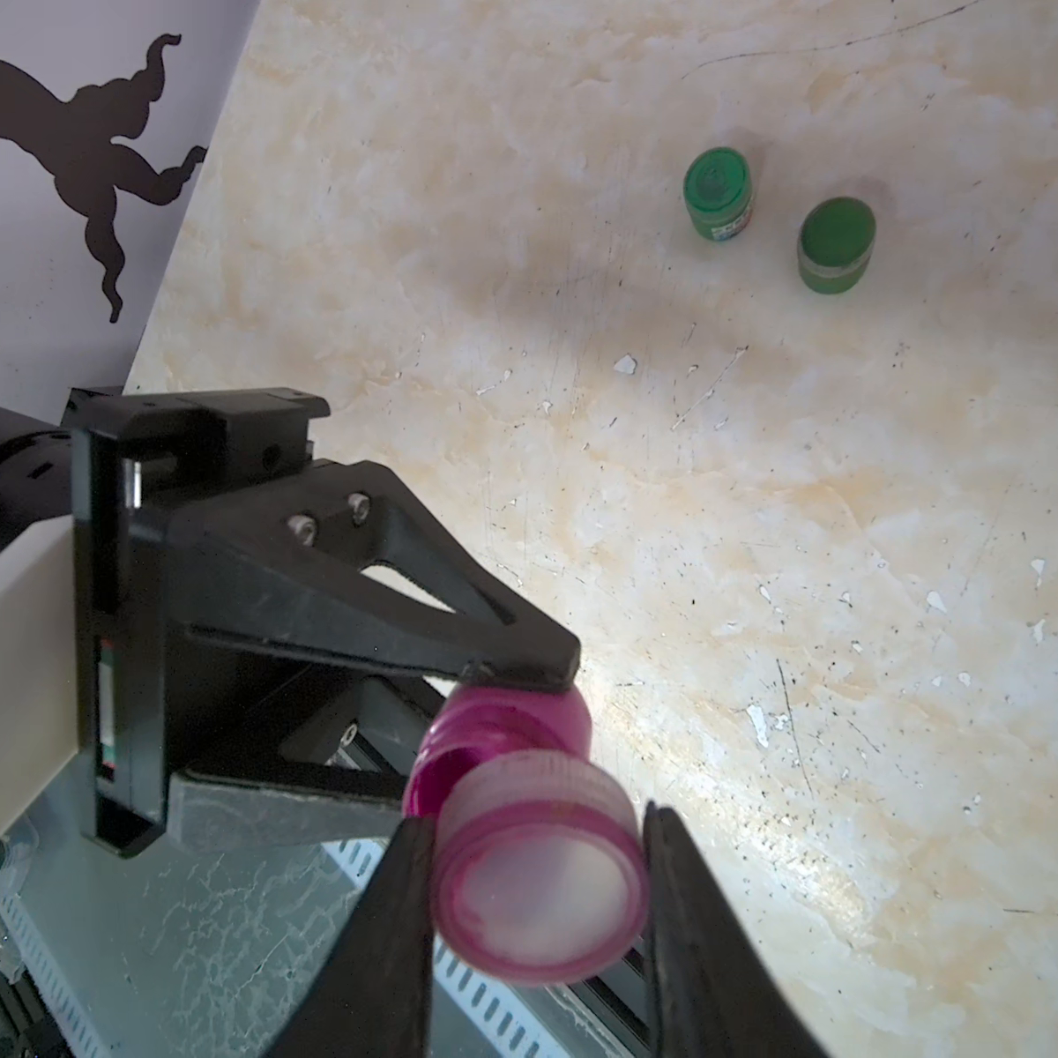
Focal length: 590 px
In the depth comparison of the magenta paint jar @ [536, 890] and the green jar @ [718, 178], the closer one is the magenta paint jar.
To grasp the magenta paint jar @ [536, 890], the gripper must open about 2.9 cm.
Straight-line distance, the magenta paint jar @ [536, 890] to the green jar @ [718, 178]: 32.0 cm.
